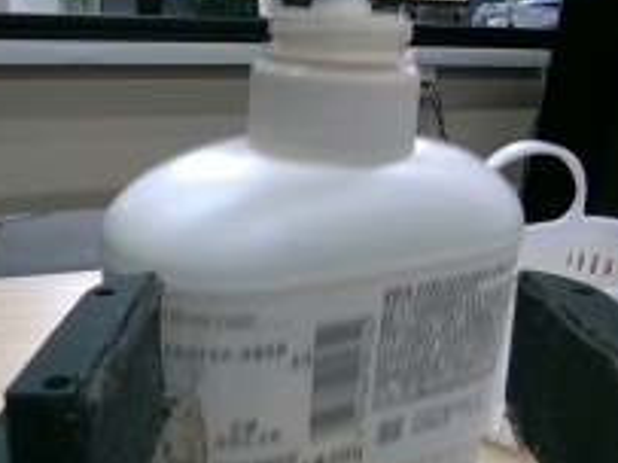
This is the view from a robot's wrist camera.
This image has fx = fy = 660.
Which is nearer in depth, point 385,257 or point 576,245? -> point 385,257
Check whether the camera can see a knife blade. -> no
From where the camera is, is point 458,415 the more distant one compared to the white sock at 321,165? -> can't see any white sock
